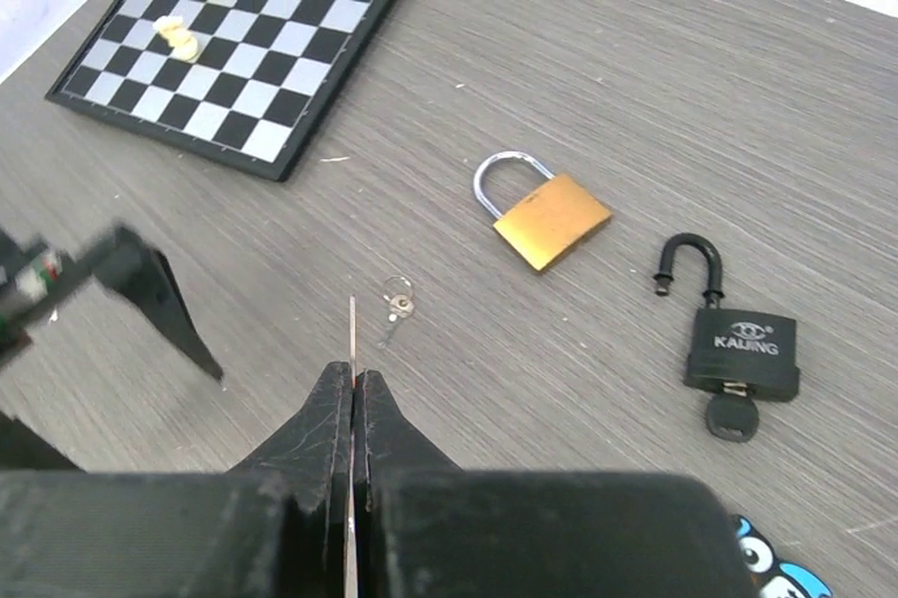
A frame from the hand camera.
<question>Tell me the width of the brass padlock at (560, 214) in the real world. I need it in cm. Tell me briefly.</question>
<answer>That'd be about 6.3 cm.</answer>
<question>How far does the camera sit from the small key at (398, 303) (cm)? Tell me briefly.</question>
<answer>About 42.8 cm from the camera.</answer>
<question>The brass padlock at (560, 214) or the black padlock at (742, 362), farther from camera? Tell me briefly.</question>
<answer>The brass padlock is the more distant one.</answer>
